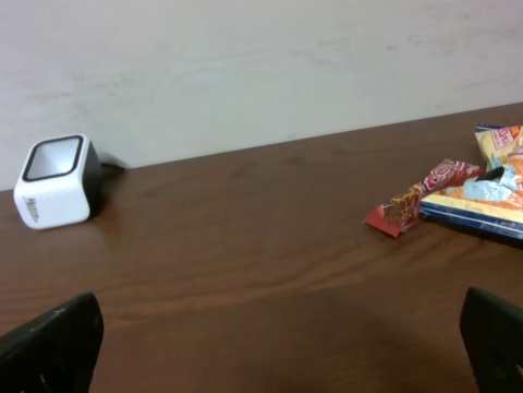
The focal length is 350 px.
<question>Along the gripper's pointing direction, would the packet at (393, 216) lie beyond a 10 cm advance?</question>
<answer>Yes.</answer>
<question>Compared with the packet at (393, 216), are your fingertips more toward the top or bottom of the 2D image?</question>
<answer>Bottom.</answer>
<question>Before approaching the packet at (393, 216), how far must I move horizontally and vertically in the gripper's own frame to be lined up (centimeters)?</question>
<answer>12.1 cm right and 10.1 cm down.</answer>
